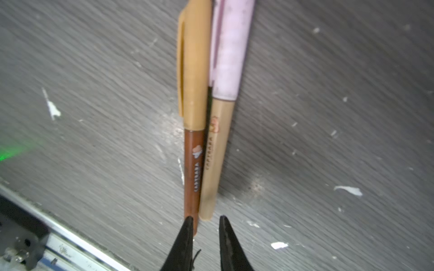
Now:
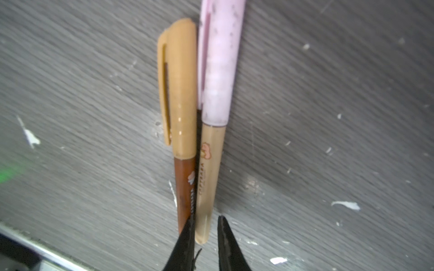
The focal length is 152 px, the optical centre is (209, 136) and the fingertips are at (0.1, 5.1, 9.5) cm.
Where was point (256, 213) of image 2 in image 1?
[260, 195]
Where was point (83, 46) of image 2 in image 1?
[110, 23]
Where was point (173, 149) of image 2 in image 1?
[184, 121]
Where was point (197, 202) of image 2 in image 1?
[203, 177]
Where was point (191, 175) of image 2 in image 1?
[197, 147]
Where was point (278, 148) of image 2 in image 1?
[284, 129]
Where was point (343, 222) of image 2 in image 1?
[345, 208]
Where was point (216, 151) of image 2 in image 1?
[224, 126]
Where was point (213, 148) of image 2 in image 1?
[221, 122]
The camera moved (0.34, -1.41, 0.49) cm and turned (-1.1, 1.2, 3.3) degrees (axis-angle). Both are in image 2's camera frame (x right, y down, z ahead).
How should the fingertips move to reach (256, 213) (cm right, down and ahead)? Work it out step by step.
Same point in image 1: (260, 195)
Lens distortion: small
With the camera's turn undone = (260, 195) rotated by (1.1, -1.2, -3.3) degrees = (259, 188)
Disparity in y = 188 - 213 = -25 px
Pixels from centre = 188 - 136 = 52 px
Depth = (focal length * move down - pixels from centre * move ahead) / disparity = (152 * (-1.41) - 52 * 0.49) / (-25) = (-214.32 - 25.48) / (-25) = -239.8 / (-25) = 9.6 cm
Right of the camera: about 3.0 cm
Down from the camera: about 4.5 cm
Offset = (right, down, depth) - fingertips = (3.0, 4.5, 9.6) - (0.1, 5.1, 9.5) = (2.9, -0.6, 0.1) cm
Between the fingers? maybe
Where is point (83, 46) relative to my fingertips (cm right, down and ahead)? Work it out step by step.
Same point in image 1: (110, 23)
Lens distortion: small
With the camera's turn undone = (110, 23) rotated by (1.1, -1.2, -3.3) degrees = (97, 23)
Disparity in y = 23 - 46 = -23 px
Pixels from centre = 23 - 136 = -113 px
Depth = (focal length * move down - pixels from centre * move ahead) / disparity = (152 * (-1.41) - (-113) * 0.49) / (-23) = (-214.32 - (-55.37)) / (-23) = -158.95 / (-23) = 6.9 cm
Right of the camera: about -5.7 cm
Down from the camera: about -3.8 cm
Offset = (right, down, depth) - fingertips = (-5.7, -3.8, 6.9) - (0.1, 5.1, 9.5) = (-5.8, -8.9, -2.6) cm
Between the fingers? no
